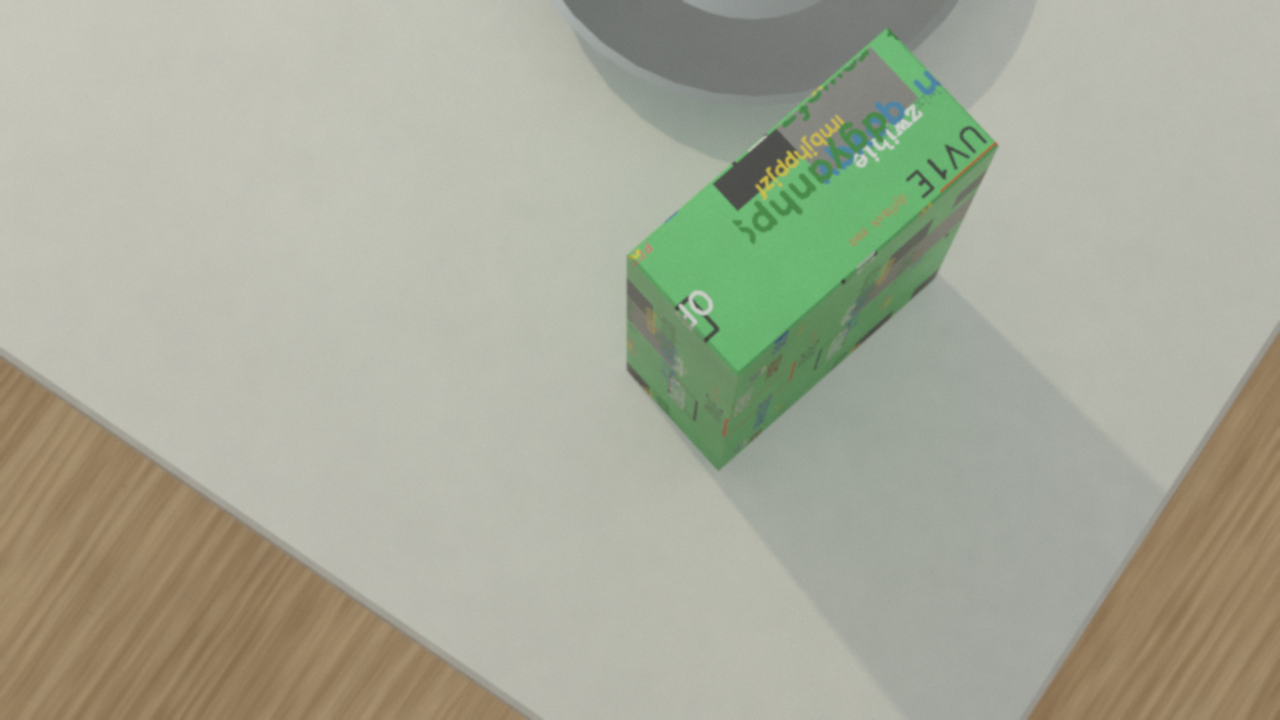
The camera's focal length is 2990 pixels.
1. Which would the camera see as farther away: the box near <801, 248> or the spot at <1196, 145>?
The spot at <1196, 145>.
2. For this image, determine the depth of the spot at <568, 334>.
Roughly 35.7 inches.
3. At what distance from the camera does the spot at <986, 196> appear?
Roughly 36.1 inches.
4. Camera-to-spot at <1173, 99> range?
Roughly 36.3 inches.
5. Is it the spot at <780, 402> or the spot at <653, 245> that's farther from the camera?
The spot at <780, 402>.
